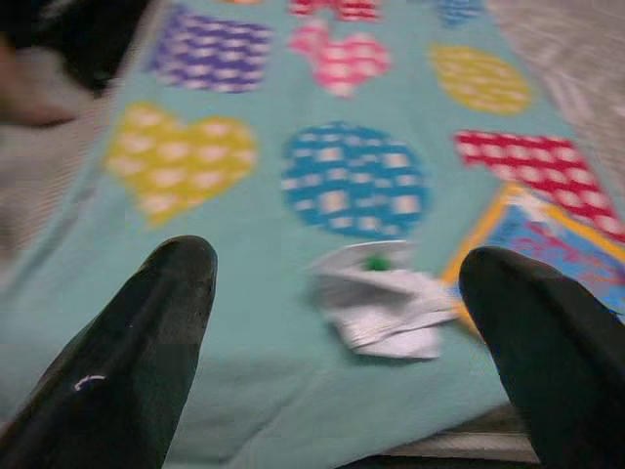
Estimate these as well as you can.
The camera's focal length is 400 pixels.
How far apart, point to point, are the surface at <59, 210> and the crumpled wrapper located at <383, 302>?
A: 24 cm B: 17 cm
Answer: A: 24 cm
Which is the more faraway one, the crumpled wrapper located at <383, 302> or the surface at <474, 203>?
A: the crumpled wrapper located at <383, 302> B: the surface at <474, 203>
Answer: B: the surface at <474, 203>
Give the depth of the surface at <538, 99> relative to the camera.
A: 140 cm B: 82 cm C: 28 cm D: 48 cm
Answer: D: 48 cm
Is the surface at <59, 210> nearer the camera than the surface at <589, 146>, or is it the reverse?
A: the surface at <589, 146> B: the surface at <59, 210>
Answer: B: the surface at <59, 210>
